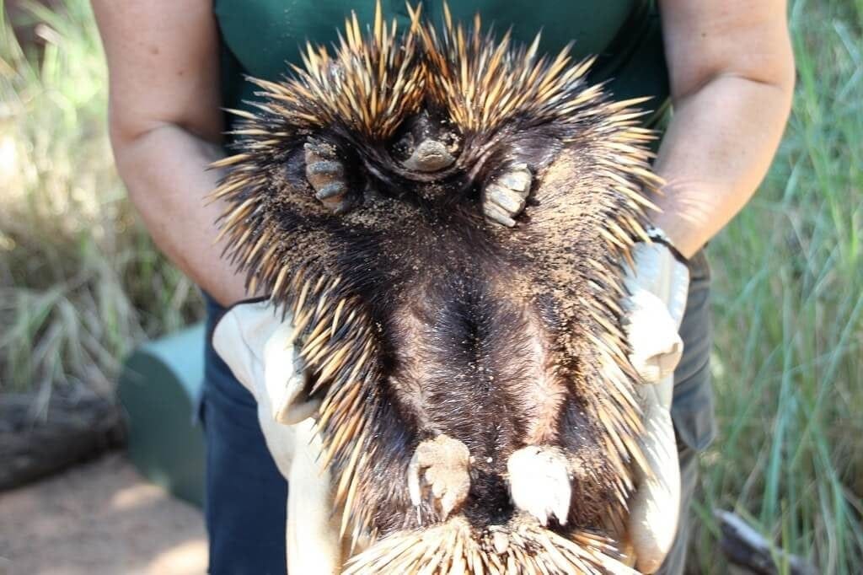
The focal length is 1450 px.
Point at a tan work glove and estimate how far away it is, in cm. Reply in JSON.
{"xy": [285, 430], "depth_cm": 101.9}
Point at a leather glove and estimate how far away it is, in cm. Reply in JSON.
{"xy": [654, 394], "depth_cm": 99.5}
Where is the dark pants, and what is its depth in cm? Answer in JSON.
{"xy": [264, 488], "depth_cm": 115.0}
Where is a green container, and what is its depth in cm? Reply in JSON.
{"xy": [168, 411], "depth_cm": 192.2}
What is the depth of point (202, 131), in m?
1.145
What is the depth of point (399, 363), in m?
0.951
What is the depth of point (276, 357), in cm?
95.2
